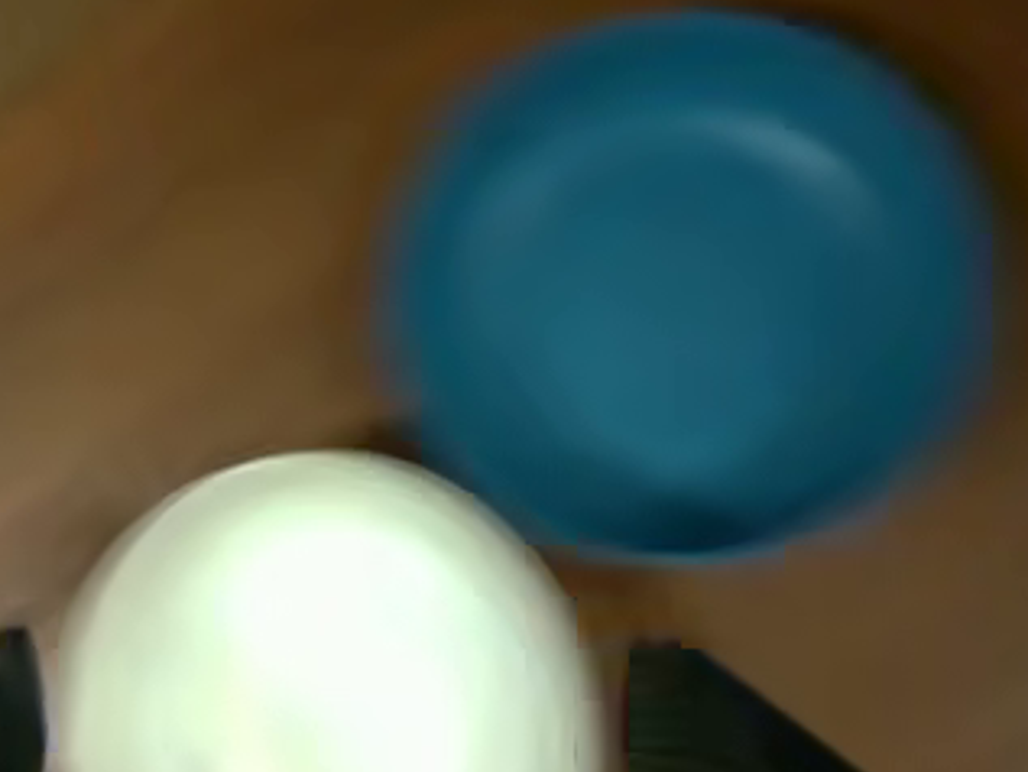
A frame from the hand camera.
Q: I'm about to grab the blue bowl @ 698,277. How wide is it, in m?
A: 0.219 metres
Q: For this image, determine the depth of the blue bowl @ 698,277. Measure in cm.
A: About 40.9 centimetres from the camera.
